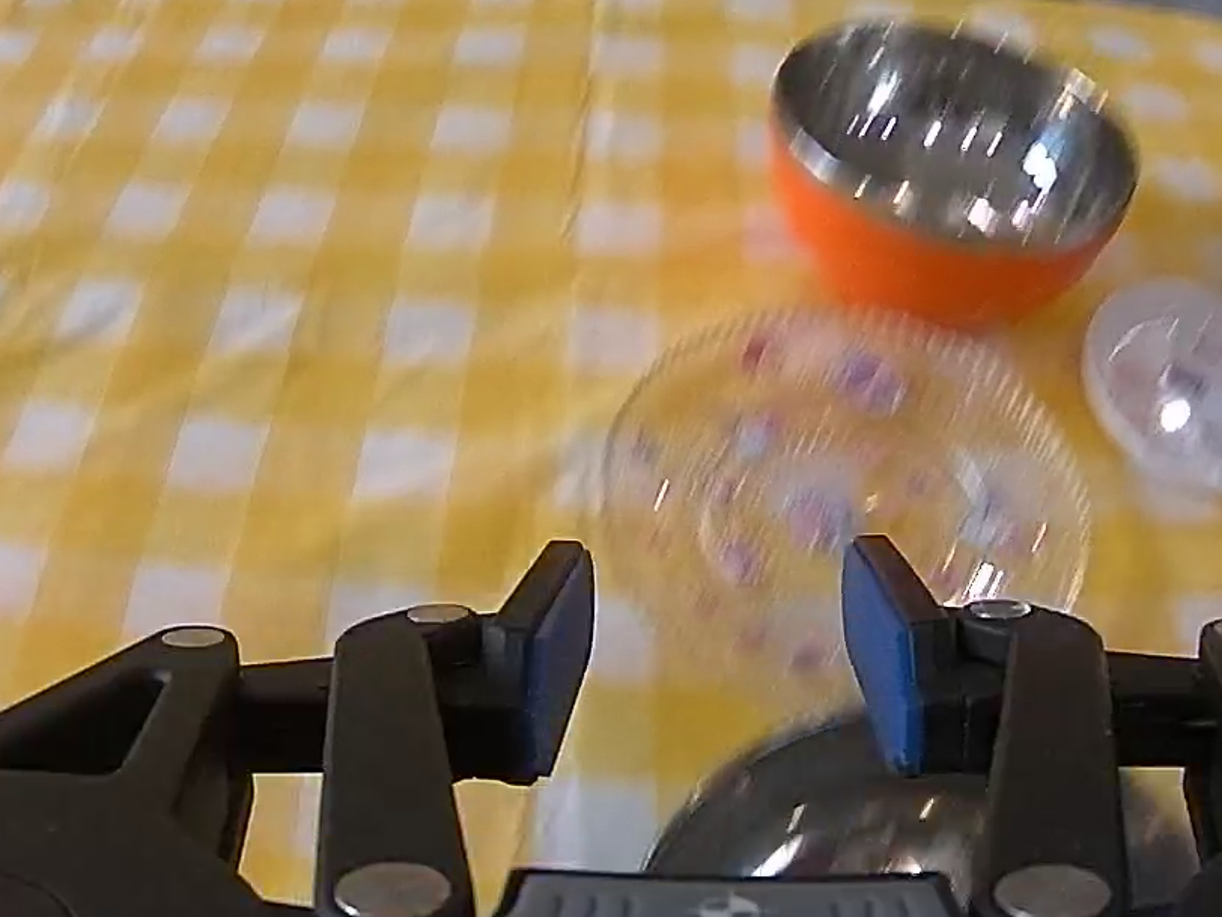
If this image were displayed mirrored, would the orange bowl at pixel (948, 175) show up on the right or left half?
left

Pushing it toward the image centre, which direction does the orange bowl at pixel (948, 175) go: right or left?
left

